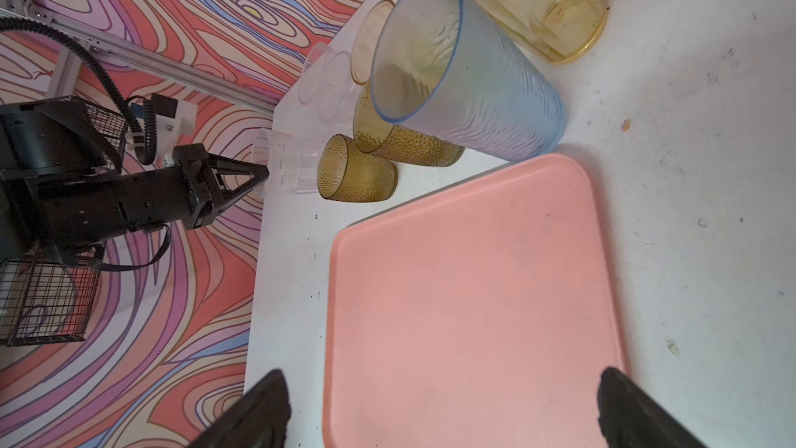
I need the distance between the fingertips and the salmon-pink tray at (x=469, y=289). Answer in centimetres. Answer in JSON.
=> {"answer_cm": 21.5}
